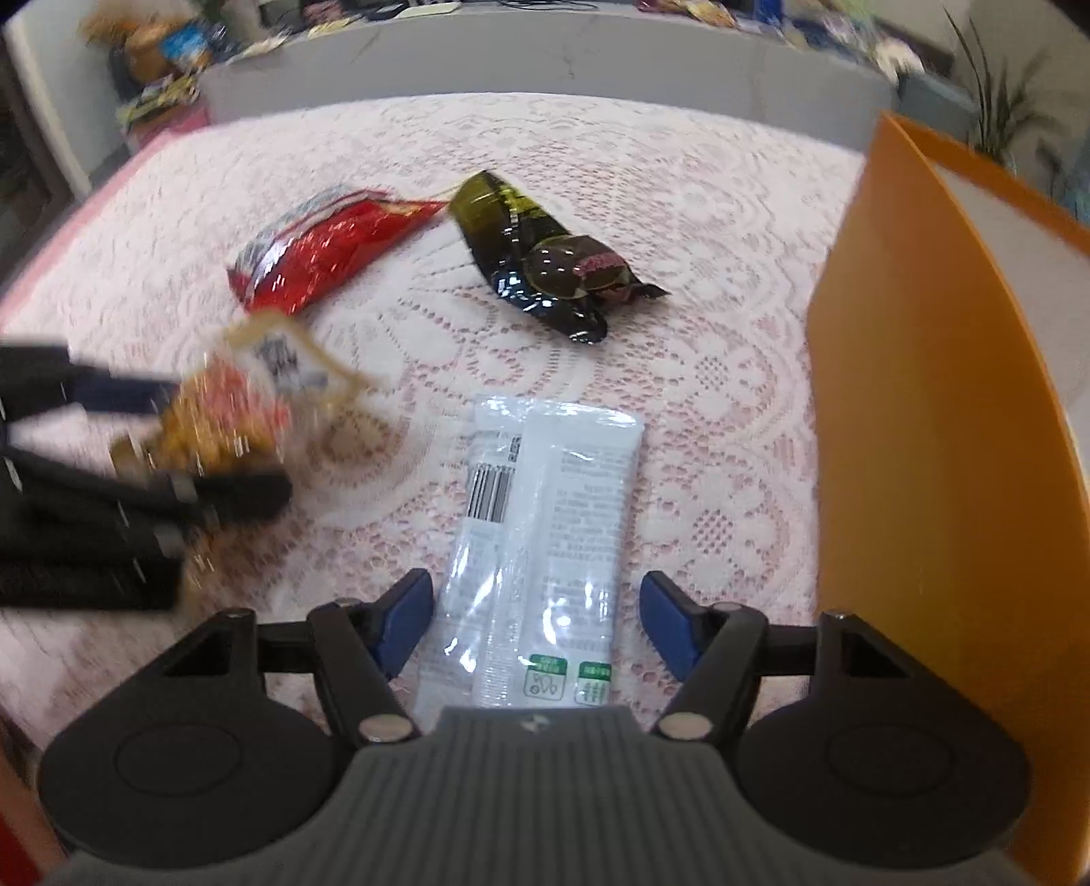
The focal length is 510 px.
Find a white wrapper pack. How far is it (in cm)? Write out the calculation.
Position in the image: (520, 632)
Endpoints: (452, 559), (617, 581)
Apparent size = sqrt((617 - 452)^2 + (581 - 559)^2) = 166 px
Real size: about 5.4 cm
Distance = focal length * real size / apparent size = 510 * 5.4 / 166 = 16.6 cm
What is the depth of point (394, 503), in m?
0.184
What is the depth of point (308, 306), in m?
0.239
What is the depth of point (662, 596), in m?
0.122
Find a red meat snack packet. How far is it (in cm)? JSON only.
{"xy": [319, 244], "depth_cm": 22.7}
